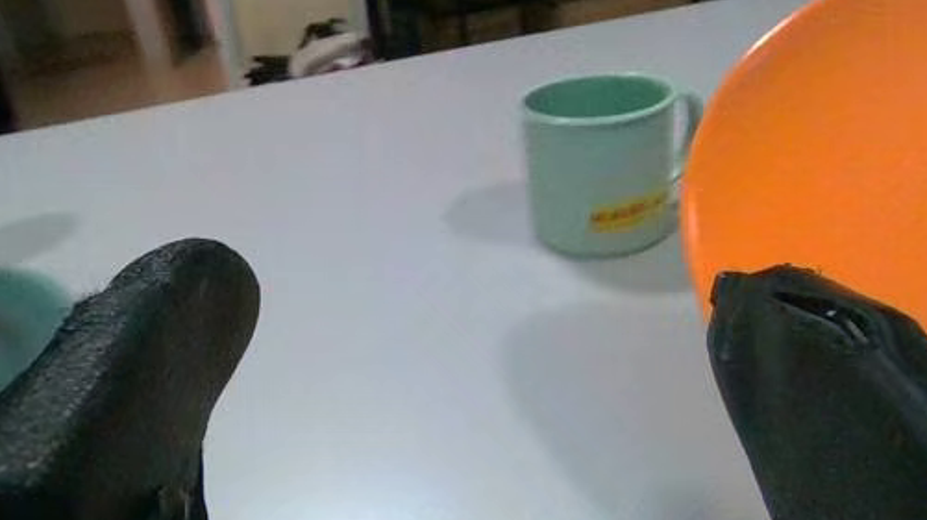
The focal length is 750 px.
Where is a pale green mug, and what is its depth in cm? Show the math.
Pixel: (609, 163)
Edges: (601, 74), (611, 255)
Span in pixels = sqrt((611 - 601)**2 + (255 - 74)**2) = 181 px
Physical span ~ 10.3 cm
Depth = focal length * physical span / span in pixels = 750 * 10.3 / 181 = 42.7 cm
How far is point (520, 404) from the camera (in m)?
0.327
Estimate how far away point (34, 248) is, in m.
0.537
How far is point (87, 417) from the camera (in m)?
0.062
